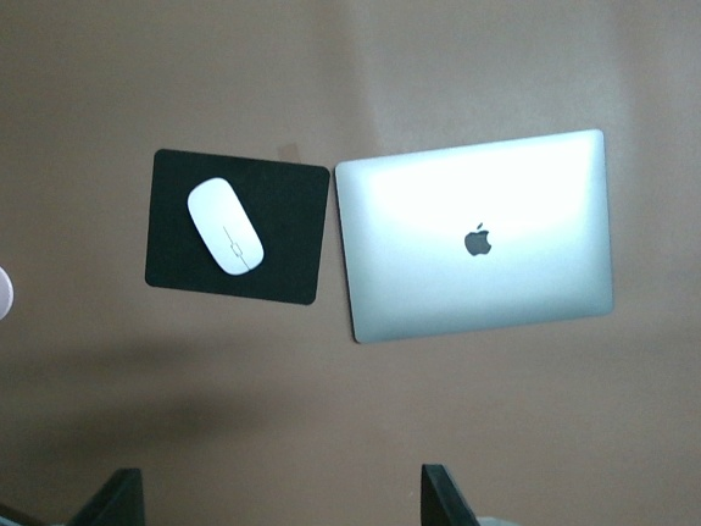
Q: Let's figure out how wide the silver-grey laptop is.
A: 20.8 cm.
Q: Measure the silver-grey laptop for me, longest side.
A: 30.1 cm.
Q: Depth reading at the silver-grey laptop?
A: 54.0 cm.
